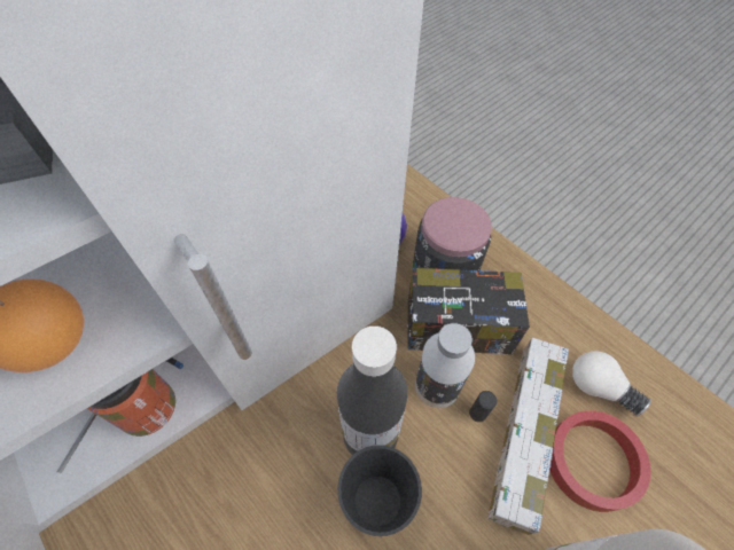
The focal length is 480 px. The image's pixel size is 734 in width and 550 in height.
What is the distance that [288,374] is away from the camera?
541 mm

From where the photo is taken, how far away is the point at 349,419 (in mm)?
395

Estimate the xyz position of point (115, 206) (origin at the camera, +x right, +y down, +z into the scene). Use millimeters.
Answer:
(-131, -35, 249)

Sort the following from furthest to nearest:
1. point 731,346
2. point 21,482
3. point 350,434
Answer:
point 731,346, point 21,482, point 350,434

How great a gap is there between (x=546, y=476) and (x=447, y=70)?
179.0 centimetres

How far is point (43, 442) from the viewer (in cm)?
50.0

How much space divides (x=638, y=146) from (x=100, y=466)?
6.058 ft

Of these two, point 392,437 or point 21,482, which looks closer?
point 392,437

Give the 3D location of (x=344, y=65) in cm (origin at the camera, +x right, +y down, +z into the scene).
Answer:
(-1.3, -12.2, 27.9)

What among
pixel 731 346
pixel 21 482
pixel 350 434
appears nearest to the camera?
pixel 350 434

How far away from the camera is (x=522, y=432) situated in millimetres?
487

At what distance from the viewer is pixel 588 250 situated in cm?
145.6

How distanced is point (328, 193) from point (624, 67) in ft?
6.803

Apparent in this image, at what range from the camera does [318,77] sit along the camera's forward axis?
27.3cm

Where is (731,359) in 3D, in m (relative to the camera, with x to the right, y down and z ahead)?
(0.961, 0.222, 1.268)

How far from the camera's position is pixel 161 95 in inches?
8.77

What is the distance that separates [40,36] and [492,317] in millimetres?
443

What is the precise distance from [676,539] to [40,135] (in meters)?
0.447

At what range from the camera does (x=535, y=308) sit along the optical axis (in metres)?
0.605

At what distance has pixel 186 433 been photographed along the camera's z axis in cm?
52.0

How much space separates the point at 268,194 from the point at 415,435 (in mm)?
328

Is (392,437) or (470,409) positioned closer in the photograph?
(392,437)

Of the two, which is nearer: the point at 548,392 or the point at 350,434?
the point at 350,434
